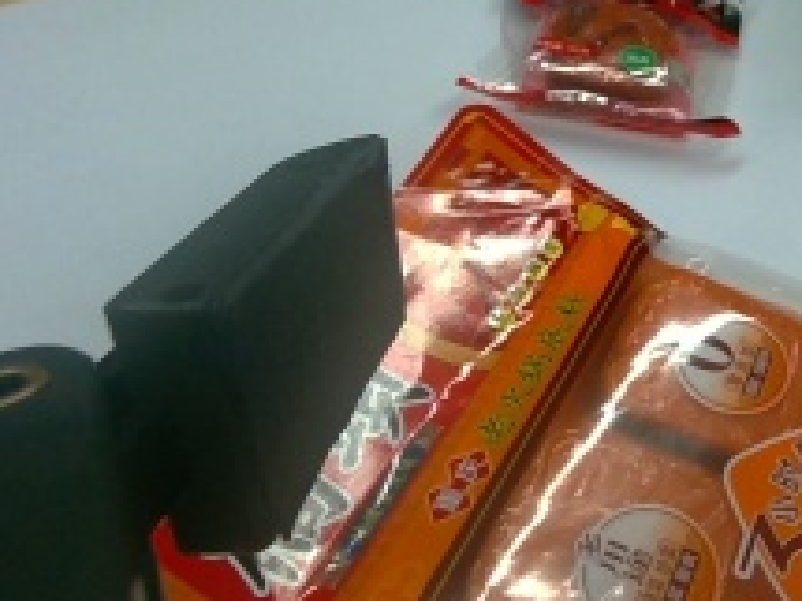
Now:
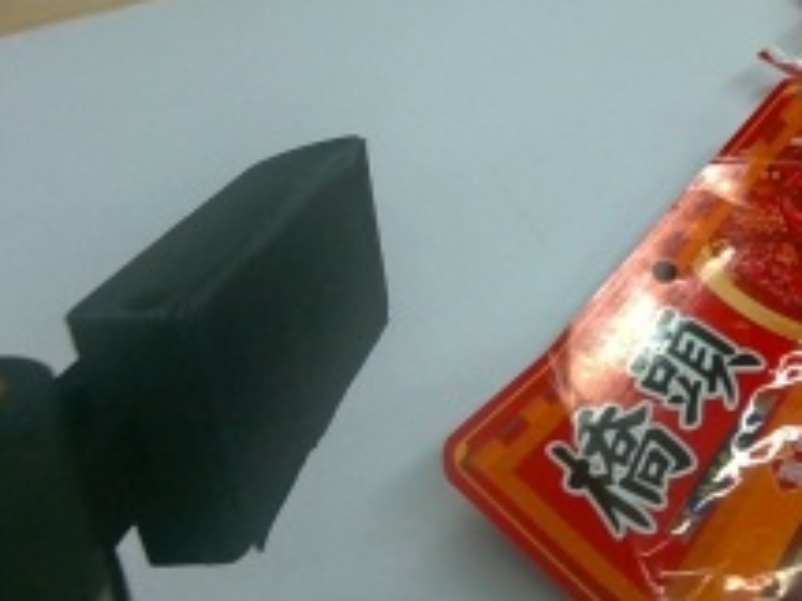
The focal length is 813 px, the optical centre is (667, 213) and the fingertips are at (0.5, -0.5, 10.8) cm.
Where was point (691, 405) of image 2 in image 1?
[352, 446]
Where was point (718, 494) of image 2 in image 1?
[369, 534]
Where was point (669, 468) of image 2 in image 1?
[323, 515]
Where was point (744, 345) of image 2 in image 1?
[414, 379]
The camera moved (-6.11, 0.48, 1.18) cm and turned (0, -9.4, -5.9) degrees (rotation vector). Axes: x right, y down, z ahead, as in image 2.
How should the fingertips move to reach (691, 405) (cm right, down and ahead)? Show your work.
In image 1: (352, 446)
Lens distortion: small
With the camera's turn undone = (352, 446) rotated by (0, 9.4, 5.9) degrees = (477, 409)
Shift in x = 477 - 691 = -214 px
Pixels from centre = 477 - 667 = -190 px
Depth = (focal length × move right - pixels from centre × move ahead) / shift = (813 × (-6.11) - (-190) × 1.18) / (-214) = (-4967.43 - (-224.2)) / (-214) = -4743.23 / (-214) = 22.2 cm
Right of the camera = (x - centre x) × depth / focal length = (691 - 667) × 22.2 / 813 = 0.7 cm
Down from the camera = (y - centre y) × depth / focal length = (405 - 213) × 22.2 / 813 = 5.2 cm
From the fingertips = (right, down, depth) - fingertips = (0.7, 5.2, 22.2) - (0.5, -0.5, 10.8) = (0.2, 5.7, 11.4) cm
Between the fingers? no
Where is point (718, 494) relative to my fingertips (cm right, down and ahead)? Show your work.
In image 1: (369, 534)
Lens distortion: small
With the camera's turn undone = (369, 534) rotated by (0, 9.4, 5.9) degrees = (483, 495)
Shift in x = 483 - 718 = -235 px
Pixels from centre = 483 - 667 = -184 px
Depth = (focal length × move right - pixels from centre × move ahead) / shift = (813 × (-6.11) - (-184) × 1.18) / (-235) = (-4967.43 - (-217.12)) / (-235) = -4750.31 / (-235) = 20.2 cm
Right of the camera = (x - centre x) × depth / focal length = (718 - 667) × 20.2 / 813 = 1.3 cm
Down from the camera = (y - centre y) × depth / focal length = (494 - 213) × 20.2 / 813 = 7.0 cm
From the fingertips = (right, down, depth) - fingertips = (1.3, 7.0, 20.2) - (0.5, -0.5, 10.8) = (0.8, 7.5, 9.4) cm
Between the fingers? no
